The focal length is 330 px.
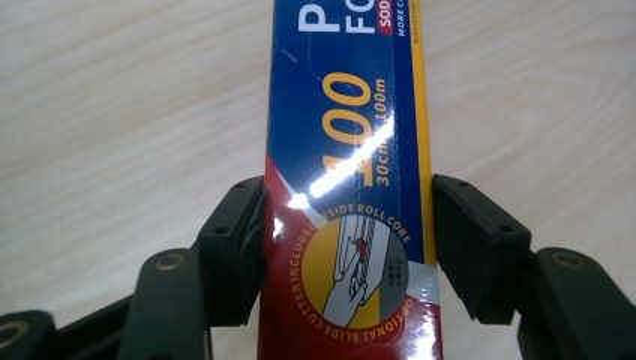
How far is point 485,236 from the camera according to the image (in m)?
0.071

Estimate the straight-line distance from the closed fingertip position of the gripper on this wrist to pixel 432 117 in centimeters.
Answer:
7.9

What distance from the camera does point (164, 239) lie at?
0.138 m

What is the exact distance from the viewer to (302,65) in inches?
3.98

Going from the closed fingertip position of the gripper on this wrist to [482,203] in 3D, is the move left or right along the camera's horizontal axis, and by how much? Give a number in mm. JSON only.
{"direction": "right", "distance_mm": 31}

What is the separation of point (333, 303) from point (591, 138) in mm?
174

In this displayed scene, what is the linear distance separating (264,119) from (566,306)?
12.9cm

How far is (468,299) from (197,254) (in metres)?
0.064

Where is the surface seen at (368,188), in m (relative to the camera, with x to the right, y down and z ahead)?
(0.014, 0.002, 0.092)

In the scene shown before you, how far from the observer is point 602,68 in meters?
0.180

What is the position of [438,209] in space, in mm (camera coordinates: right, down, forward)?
(33, 8, 90)

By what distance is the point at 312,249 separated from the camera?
88 mm

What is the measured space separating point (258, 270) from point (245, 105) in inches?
3.63

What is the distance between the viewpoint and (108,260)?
0.134 m

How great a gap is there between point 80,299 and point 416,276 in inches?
5.20

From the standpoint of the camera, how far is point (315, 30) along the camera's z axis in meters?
0.106

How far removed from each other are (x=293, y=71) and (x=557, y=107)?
15.3 cm

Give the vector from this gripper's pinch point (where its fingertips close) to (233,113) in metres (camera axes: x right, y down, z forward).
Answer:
(-0.049, -0.039, 0.038)

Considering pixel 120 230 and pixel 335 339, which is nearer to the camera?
pixel 335 339

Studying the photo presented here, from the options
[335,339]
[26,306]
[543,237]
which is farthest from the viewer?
[543,237]

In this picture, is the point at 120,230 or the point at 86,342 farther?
the point at 120,230

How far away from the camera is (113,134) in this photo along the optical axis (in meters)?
0.144

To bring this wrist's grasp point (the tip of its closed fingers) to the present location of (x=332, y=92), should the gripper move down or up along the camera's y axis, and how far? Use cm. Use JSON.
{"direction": "up", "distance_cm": 3.4}

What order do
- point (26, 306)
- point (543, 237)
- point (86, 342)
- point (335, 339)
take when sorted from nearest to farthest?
point (86, 342) < point (335, 339) < point (26, 306) < point (543, 237)

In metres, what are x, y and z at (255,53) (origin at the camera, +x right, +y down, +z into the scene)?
(-0.031, -0.062, 0.159)

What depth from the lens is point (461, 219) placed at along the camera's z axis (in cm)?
8.0

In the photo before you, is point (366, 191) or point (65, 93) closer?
point (366, 191)
